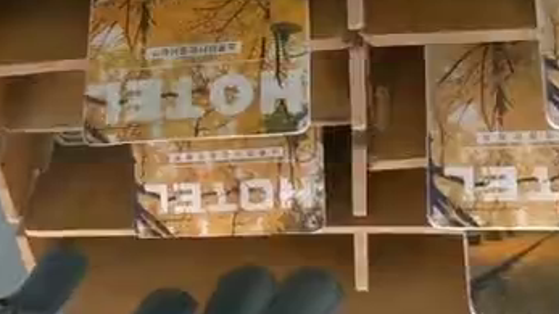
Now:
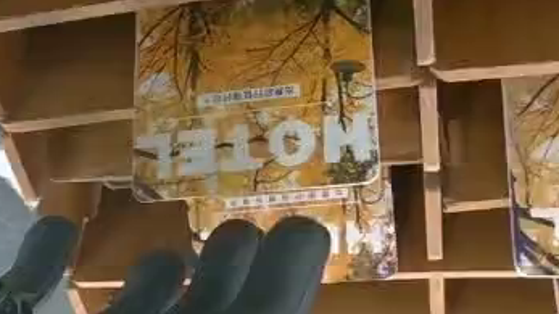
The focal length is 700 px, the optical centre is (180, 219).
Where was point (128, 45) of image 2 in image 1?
[83, 0]
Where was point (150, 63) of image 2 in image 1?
[104, 17]
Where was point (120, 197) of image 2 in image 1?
[70, 152]
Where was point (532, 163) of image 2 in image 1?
[448, 125]
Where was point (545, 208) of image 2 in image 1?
[457, 167]
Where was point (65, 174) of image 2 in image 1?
[18, 124]
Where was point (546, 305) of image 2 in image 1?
[456, 257]
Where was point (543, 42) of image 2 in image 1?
[459, 14]
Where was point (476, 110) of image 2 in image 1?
[401, 78]
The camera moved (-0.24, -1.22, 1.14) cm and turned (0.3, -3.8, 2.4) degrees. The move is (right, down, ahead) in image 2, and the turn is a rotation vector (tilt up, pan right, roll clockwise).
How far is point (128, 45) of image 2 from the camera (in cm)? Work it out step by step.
In image 1: (83, 0)
Lens distortion: small
Corrected for the turn = (83, 0) rotated by (-0.3, 3.8, -2.4) degrees = (121, 9)
Shift in y = 9 - 45 = -36 px
Pixels from centre = 9 - 219 = -210 px
Depth = (focal length * move down - pixels from centre * move ahead) / shift = (700 * (-1.22) - (-210) * 1.14) / (-36) = (-854 - (-239.4)) / (-36) = -614.6 / (-36) = 17.1 cm
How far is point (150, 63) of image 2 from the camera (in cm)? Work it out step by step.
In image 1: (104, 17)
Lens distortion: small
Corrected for the turn = (104, 17) rotated by (-0.3, 3.8, -2.4) degrees = (143, 24)
Shift in y = 24 - 63 = -39 px
Pixels from centre = 24 - 219 = -195 px
Depth = (focal length * move down - pixels from centre * move ahead) / shift = (700 * (-1.22) - (-195) * 1.14) / (-39) = (-854 - (-222.3)) / (-39) = -631.7 / (-39) = 16.2 cm
